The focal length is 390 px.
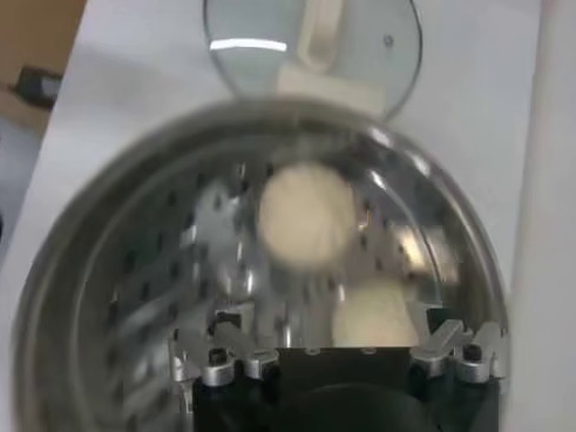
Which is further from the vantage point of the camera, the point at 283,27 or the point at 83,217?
the point at 283,27

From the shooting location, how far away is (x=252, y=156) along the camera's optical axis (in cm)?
30.5

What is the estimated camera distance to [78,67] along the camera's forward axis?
17.54 inches

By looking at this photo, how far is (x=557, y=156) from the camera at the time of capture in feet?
1.584

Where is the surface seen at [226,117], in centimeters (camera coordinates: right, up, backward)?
(-3.6, 5.8, -23.6)

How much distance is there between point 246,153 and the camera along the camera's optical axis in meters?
0.304

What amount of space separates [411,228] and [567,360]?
0.301 metres

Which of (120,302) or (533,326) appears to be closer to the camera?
(120,302)

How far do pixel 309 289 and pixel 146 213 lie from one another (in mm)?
132

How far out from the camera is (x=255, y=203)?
0.994ft

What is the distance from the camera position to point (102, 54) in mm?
451

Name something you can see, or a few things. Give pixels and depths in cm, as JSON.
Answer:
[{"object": "steamer", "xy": [76, 236], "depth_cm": 22.7}]

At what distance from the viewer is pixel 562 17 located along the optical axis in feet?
1.736

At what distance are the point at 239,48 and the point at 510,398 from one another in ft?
1.792

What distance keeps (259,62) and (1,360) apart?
0.415m

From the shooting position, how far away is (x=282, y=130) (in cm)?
28.4

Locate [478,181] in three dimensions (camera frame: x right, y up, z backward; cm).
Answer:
(24.3, 4.4, -48.0)

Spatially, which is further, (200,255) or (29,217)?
(29,217)
